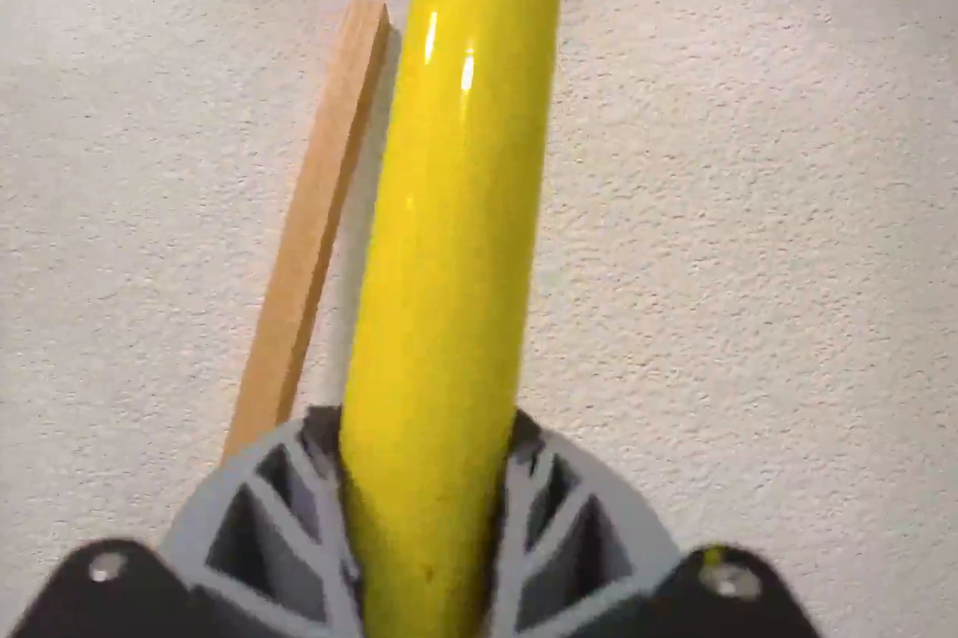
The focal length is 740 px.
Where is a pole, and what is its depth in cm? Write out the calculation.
Position in the image: (463, 111)
Edges: (386, 140), (543, 161)
Apparent size = √((543 - 386)² + (161 - 140)²) = 158 px
Actual size ≈ 2.5 cm
Distance from the camera = focal length · actual size / apparent size = 740 · 2.5 / 158 = 11.7 cm
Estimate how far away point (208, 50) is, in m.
0.41
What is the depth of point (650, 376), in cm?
33.0
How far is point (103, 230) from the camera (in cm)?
40.1
